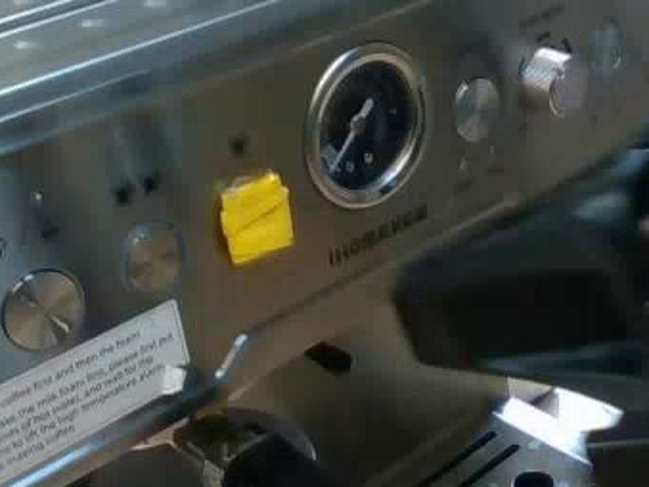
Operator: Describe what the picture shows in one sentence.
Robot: A tilted close-up of a stainless steel espresso machine's front panel, with a round dial gauge, metal buttons, a patch of yellow tape and a white printed label.
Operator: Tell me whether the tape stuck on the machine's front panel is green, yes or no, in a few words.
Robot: No, it's yellow.
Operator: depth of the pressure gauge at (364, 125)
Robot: 0.323 m.
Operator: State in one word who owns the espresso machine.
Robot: Unknown
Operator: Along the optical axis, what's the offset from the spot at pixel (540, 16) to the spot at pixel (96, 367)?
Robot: -0.073 m.
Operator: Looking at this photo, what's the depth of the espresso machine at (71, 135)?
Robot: 0.264 m.
